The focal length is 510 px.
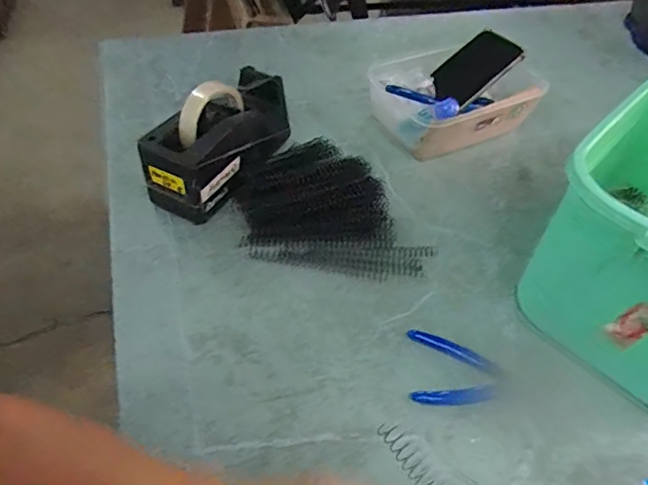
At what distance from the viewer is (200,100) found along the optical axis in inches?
22.76

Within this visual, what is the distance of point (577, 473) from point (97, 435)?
38.6cm

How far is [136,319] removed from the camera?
1.696ft

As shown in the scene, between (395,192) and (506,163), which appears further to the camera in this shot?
(506,163)

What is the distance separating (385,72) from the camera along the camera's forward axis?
29.65 inches

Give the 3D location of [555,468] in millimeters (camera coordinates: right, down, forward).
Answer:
(199, 195, 437)

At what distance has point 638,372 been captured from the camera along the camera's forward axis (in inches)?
18.59

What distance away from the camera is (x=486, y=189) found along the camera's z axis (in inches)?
26.36

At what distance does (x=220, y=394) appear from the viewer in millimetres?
465

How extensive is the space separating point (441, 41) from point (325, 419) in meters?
0.810

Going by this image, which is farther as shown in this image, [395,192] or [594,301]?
[395,192]

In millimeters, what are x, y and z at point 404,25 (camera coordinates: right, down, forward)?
(158, -428, 1001)

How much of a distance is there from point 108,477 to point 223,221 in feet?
1.073

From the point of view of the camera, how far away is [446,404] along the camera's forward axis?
0.471 m

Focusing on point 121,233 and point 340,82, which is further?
point 340,82

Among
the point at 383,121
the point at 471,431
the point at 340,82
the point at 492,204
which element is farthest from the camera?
the point at 340,82

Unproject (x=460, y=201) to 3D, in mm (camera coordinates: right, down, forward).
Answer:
(174, -52, 649)

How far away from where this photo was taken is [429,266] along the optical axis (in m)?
0.574

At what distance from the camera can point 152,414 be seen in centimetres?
45.1

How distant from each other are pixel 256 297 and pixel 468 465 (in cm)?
25.9

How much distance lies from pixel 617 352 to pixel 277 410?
31.9cm

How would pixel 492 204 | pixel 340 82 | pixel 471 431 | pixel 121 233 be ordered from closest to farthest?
1. pixel 471 431
2. pixel 121 233
3. pixel 492 204
4. pixel 340 82
